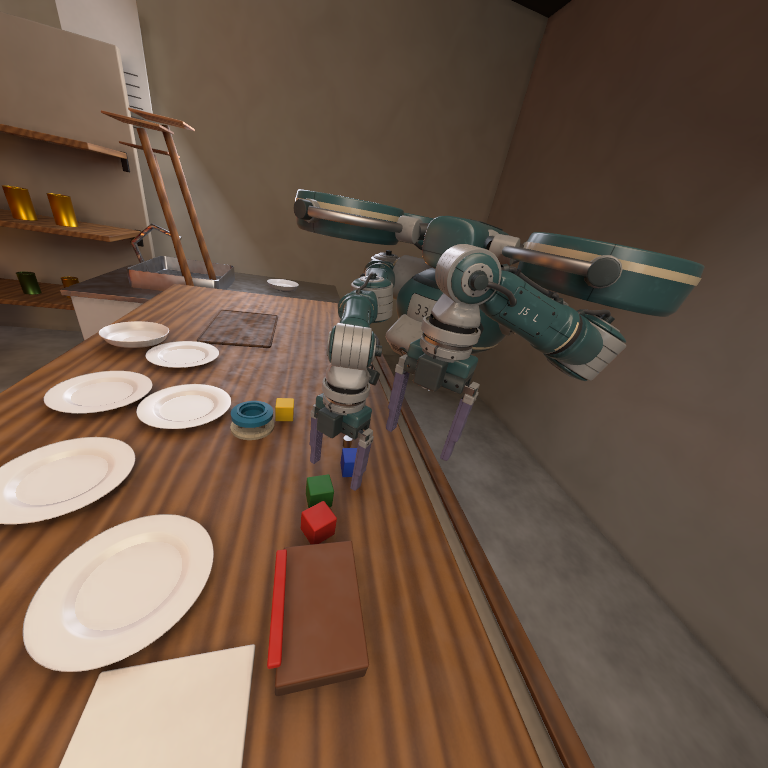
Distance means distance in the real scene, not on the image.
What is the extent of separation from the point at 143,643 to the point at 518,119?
4156 mm

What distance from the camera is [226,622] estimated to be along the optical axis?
44.6cm

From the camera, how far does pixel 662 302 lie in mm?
395

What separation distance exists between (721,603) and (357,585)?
77.90 inches

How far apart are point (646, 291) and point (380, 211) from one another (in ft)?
1.500

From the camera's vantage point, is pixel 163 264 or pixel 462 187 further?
pixel 462 187

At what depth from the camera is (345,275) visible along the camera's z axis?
3.294m

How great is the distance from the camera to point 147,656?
0.400 m

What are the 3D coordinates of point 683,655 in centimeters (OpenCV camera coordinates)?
(139.4, 126.4, 140.4)

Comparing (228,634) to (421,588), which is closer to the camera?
(228,634)

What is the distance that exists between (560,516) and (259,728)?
217.1 centimetres

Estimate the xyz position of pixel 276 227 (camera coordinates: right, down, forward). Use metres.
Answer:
(-1.044, -1.520, 2.928)

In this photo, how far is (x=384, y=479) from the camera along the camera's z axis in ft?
2.451

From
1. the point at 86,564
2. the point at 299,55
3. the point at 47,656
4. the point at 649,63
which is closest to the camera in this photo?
the point at 47,656

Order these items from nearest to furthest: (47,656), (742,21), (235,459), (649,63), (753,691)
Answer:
(47,656), (235,459), (753,691), (742,21), (649,63)

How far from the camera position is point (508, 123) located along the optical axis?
2.917 m

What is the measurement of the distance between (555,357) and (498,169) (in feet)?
11.851

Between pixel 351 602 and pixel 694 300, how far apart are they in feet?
6.928

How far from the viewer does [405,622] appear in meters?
0.488

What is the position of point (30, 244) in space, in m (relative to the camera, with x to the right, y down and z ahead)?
(-2.667, -1.053, 2.275)

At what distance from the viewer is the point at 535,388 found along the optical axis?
8.364 feet

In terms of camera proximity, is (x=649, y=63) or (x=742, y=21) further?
(x=649, y=63)

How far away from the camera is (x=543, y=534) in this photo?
73.28 inches
